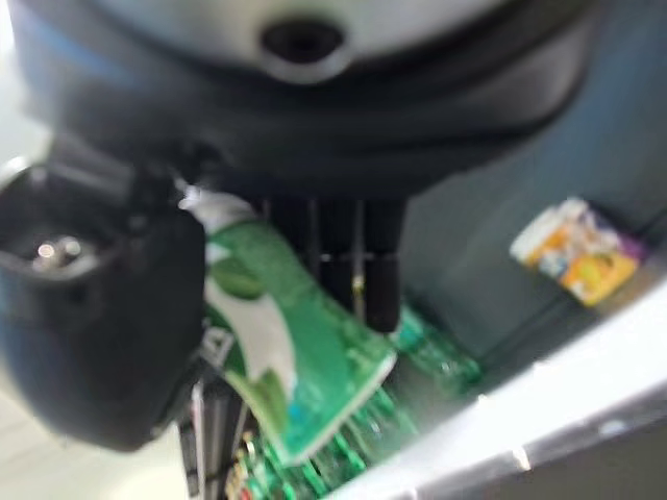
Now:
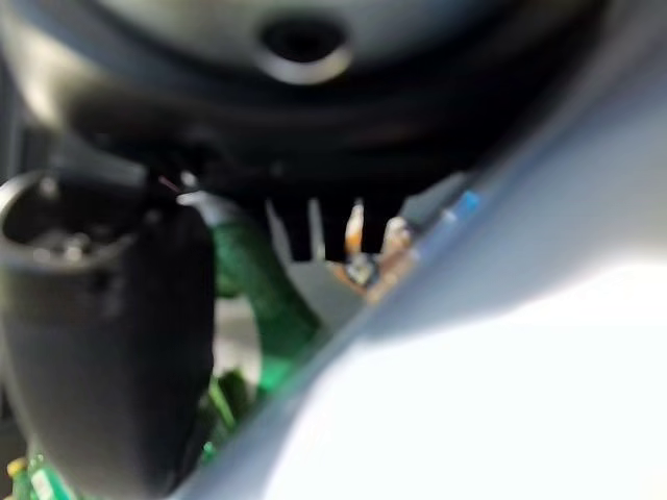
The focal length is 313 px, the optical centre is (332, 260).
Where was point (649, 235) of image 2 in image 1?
out of view
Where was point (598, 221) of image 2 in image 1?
out of view
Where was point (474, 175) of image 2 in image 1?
on the gripper
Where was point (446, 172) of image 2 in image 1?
on the gripper
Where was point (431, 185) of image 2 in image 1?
on the gripper
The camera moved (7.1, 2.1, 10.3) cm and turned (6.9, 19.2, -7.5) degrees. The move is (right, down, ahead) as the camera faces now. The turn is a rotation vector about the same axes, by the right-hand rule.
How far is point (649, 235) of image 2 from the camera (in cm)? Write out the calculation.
Same point in image 1: out of view, so can't triangulate
Depth ~ 3.8 cm
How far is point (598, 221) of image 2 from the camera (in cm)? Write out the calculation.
Same point in image 1: out of view, so can't triangulate
Depth ~ 4.2 cm
